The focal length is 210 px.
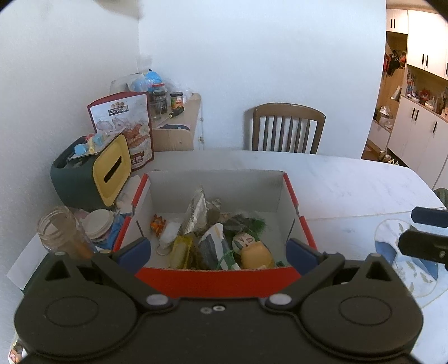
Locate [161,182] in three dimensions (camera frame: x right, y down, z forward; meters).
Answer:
(-0.117, -0.017, 0.408)

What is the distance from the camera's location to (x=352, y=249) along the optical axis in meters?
0.373

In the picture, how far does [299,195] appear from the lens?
1.686 feet

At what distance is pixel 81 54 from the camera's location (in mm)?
451

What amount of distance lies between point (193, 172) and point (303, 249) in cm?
30.6

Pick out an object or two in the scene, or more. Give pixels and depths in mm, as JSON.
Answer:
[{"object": "red box", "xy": [296, 202], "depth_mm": 332}]

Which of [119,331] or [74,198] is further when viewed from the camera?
[74,198]

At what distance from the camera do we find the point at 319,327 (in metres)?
0.043

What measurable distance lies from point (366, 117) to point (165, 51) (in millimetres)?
1443

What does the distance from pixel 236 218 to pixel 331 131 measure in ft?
4.182

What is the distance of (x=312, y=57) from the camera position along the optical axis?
0.983m

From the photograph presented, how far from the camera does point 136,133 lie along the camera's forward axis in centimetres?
53.9

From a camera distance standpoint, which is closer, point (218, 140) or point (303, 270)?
point (303, 270)

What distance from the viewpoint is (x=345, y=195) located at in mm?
512

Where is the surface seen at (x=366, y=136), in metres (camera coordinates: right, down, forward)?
(1.135, -0.423, 1.300)

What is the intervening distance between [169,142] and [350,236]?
604mm

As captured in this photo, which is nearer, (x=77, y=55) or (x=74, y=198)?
(x=74, y=198)

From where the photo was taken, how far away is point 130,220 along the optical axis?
303 millimetres
